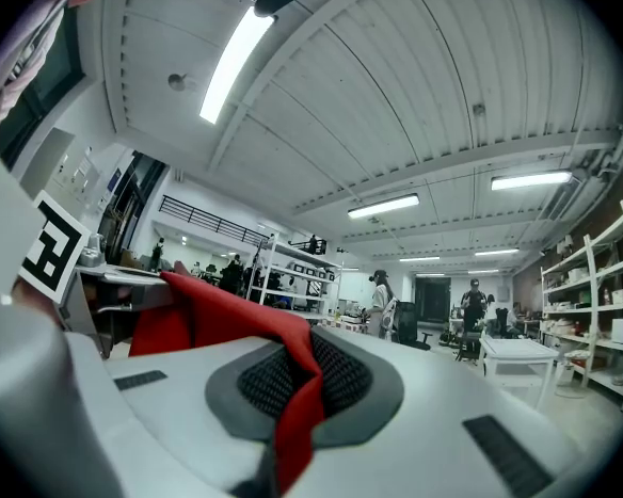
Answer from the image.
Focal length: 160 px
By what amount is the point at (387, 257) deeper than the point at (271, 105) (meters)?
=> 3.63m farther.
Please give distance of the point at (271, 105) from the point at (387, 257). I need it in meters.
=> Looks like 5.03m.
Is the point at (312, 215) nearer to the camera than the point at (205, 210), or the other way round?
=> The point at (312, 215) is nearer the lens.
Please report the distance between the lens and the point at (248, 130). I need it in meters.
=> The point at (248, 130) sits about 1.75m away.
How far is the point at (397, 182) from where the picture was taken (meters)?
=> Depth: 2.02m.
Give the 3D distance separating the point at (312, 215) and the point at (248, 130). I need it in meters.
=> approx 2.45m
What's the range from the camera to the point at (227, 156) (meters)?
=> That's 2.25m.
